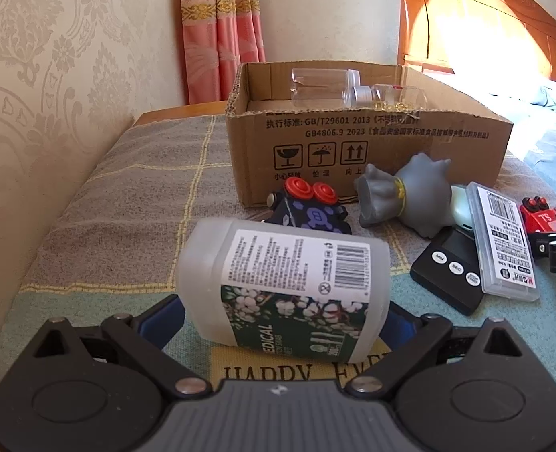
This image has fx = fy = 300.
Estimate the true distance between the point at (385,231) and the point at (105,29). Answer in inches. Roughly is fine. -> 18 inches
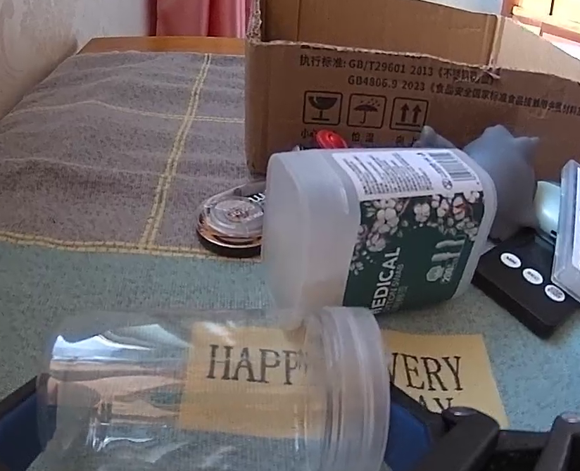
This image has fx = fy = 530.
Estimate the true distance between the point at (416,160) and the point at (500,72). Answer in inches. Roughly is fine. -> 5 inches
